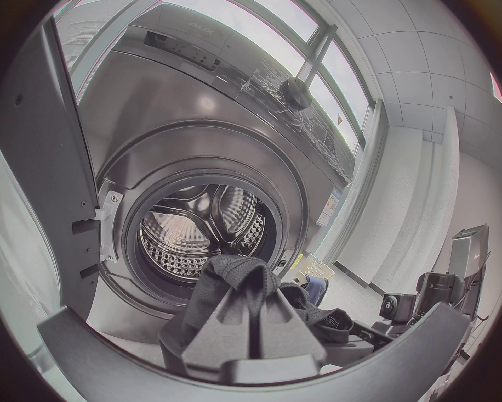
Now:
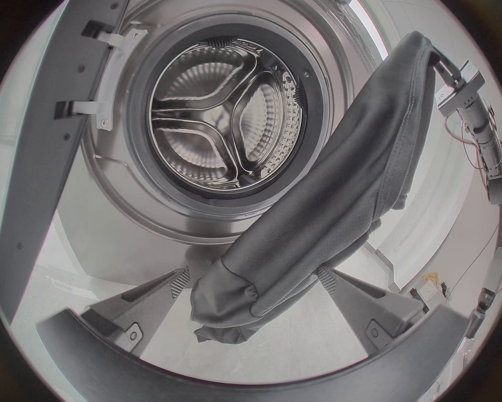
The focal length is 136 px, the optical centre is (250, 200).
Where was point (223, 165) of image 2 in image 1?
[206, 239]
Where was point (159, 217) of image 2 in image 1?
[156, 305]
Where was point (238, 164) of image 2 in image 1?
[220, 237]
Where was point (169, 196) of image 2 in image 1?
[162, 296]
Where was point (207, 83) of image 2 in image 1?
hidden
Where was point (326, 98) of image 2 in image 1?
[278, 218]
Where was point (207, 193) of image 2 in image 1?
[190, 283]
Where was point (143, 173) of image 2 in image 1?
[143, 285]
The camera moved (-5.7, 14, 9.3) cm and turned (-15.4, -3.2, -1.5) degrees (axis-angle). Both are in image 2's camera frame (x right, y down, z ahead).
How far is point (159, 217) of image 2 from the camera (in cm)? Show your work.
In image 1: (156, 305)
Lens distortion: too large to triangulate
Depth by eye ~ 19.8 cm
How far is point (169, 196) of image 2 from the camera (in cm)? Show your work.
In image 1: (162, 296)
Lens distortion: too large to triangulate
Depth by eye ~ 18.7 cm
